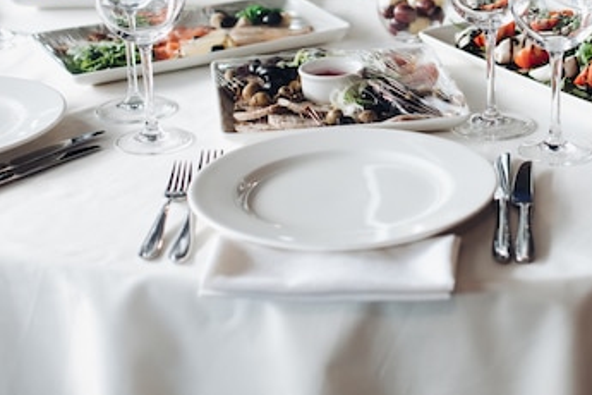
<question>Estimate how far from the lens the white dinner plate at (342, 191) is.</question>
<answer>about 171.9 centimeters</answer>
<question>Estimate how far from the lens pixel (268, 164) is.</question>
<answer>about 175.1 centimeters</answer>
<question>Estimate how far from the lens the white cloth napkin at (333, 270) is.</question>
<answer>about 159.1 centimeters</answer>
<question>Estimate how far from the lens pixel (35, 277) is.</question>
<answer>about 164.0 centimeters</answer>
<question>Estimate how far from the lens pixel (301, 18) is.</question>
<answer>about 222.0 centimeters</answer>
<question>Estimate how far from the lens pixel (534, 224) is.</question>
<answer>about 168.5 centimeters</answer>
